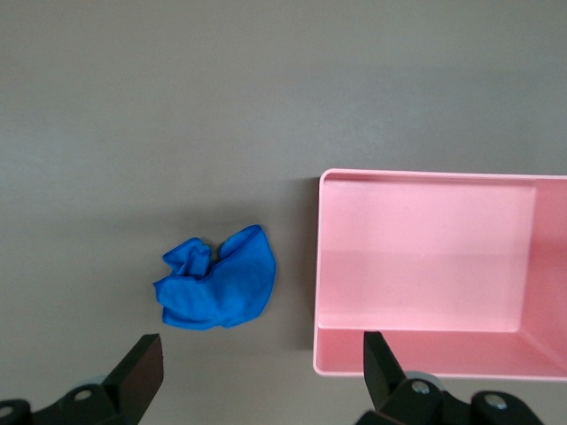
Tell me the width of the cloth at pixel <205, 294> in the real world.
0.118 m
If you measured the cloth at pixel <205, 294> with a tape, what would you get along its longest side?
0.170 m
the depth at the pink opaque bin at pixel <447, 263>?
0.483 m
